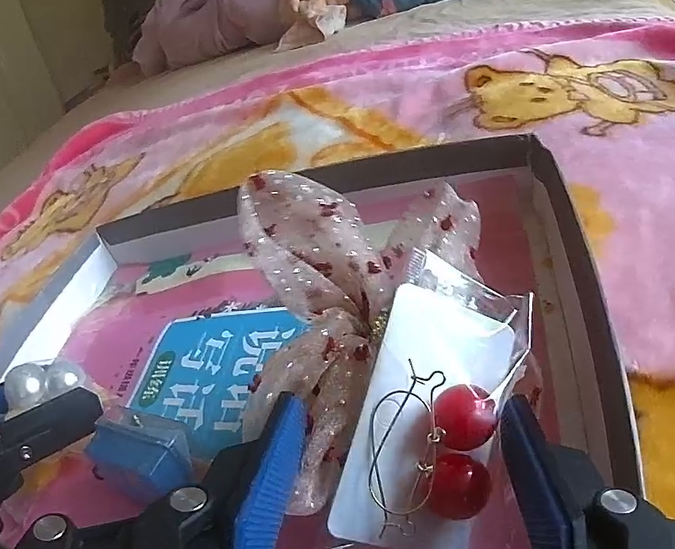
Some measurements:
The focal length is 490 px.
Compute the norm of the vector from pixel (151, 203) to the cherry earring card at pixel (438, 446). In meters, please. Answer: 0.395
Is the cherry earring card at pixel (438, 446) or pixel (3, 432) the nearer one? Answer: cherry earring card at pixel (438, 446)
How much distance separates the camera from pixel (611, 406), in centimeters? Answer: 10.7
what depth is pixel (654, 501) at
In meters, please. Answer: 0.109
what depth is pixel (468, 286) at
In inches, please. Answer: 5.1
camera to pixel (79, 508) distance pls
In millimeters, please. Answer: 174
